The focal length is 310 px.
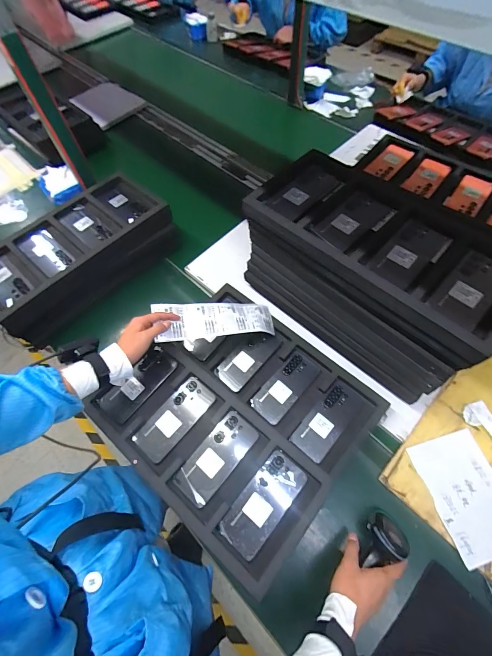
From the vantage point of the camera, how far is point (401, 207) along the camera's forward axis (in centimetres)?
57.4

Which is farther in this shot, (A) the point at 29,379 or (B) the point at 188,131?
(B) the point at 188,131

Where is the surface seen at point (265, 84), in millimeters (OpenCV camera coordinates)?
(97, -1189, 1496)

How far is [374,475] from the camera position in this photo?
2.035 ft

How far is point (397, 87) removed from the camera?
1.226 meters

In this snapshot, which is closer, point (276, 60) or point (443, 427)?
point (443, 427)

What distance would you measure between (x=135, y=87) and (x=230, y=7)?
2.169 ft

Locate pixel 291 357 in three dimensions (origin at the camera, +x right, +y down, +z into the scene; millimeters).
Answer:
(106, 68, 718)

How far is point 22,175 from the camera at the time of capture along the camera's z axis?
1170mm

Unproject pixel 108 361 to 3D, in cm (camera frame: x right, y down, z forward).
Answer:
(-24.6, 6.0, 55.1)

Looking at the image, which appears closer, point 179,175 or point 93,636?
point 93,636

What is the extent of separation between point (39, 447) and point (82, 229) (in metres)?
1.057

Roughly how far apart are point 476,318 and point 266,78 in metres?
1.580

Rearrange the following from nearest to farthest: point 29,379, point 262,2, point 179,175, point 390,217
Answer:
point 29,379 → point 390,217 → point 179,175 → point 262,2

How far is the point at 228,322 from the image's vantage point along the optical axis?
0.690 m

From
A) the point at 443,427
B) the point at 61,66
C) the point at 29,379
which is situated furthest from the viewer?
the point at 61,66

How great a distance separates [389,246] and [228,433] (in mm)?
459

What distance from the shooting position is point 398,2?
0.593ft

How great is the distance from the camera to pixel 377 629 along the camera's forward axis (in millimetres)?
518

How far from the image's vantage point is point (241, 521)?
531mm

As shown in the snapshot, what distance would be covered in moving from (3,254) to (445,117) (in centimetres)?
148.9

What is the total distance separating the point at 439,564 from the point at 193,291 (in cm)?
81.4

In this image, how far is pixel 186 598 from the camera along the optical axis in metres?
0.477
